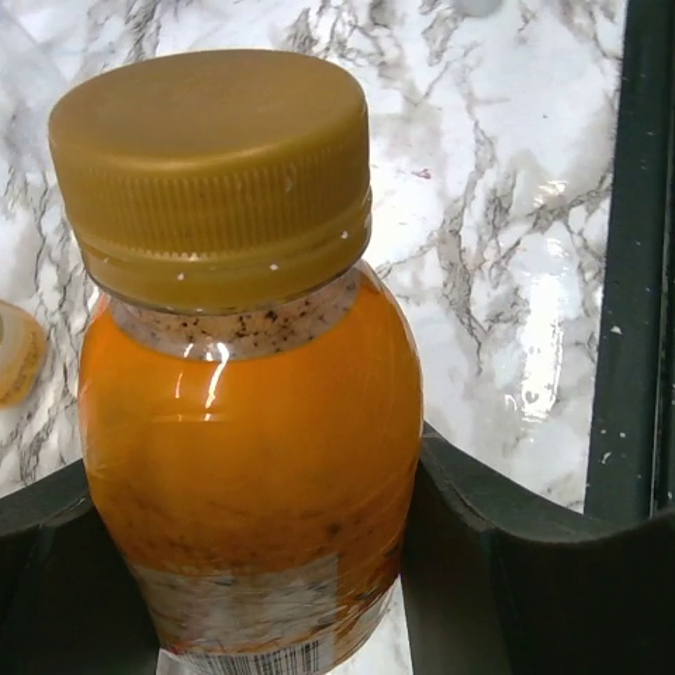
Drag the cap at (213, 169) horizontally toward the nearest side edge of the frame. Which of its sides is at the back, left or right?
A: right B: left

A

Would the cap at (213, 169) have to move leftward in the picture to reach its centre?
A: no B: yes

A

